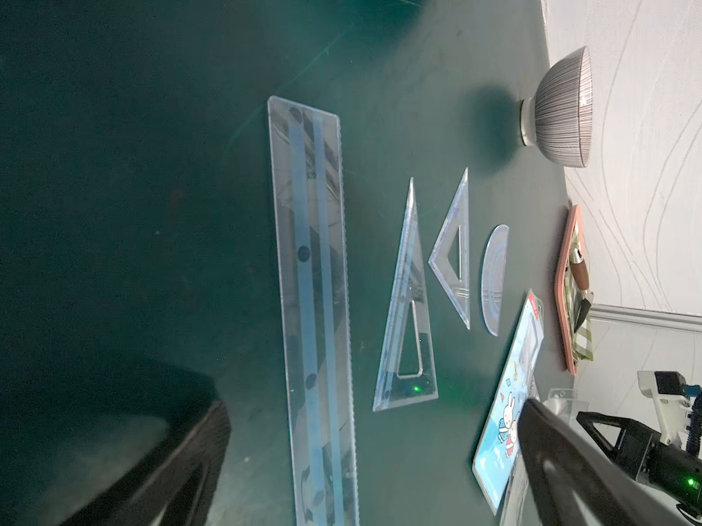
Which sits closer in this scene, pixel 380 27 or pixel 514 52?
pixel 380 27

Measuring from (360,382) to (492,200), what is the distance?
0.672ft

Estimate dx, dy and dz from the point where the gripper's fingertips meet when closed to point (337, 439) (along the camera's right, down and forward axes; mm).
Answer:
(-12, 29, 43)

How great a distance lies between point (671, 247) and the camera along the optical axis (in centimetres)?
55.7

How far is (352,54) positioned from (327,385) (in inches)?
5.52

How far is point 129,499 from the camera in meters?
0.066

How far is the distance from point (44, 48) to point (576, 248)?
66.8cm

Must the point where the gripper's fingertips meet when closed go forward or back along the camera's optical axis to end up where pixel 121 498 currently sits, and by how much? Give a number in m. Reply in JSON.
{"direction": "back", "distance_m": 0.029}

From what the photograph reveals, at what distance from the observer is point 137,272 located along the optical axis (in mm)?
84

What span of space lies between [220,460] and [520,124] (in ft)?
1.246

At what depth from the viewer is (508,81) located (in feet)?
0.931

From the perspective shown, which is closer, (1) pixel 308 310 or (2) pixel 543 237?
(1) pixel 308 310

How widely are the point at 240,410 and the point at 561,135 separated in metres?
0.347

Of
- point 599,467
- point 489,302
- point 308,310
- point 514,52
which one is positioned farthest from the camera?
point 514,52

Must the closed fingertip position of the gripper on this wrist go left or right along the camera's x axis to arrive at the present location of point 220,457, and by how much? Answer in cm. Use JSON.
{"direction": "left", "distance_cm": 4.6}

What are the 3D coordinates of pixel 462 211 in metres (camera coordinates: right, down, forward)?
(0.086, -0.037, 0.220)

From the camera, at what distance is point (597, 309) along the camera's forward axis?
0.801 meters

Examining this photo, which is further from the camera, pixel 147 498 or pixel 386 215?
pixel 386 215

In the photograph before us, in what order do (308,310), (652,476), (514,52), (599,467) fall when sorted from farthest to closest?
(652,476) > (514,52) > (308,310) > (599,467)

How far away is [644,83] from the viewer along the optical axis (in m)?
0.378

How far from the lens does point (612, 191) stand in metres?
0.526

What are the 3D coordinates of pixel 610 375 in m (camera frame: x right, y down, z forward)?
(0.672, 0.274, 0.727)

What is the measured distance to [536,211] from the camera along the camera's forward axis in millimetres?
380

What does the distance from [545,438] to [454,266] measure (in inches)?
5.66

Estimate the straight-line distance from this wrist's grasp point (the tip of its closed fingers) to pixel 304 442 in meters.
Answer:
0.044

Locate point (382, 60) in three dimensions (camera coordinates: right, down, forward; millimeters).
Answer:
(16, -97, 147)

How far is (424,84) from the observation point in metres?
0.176
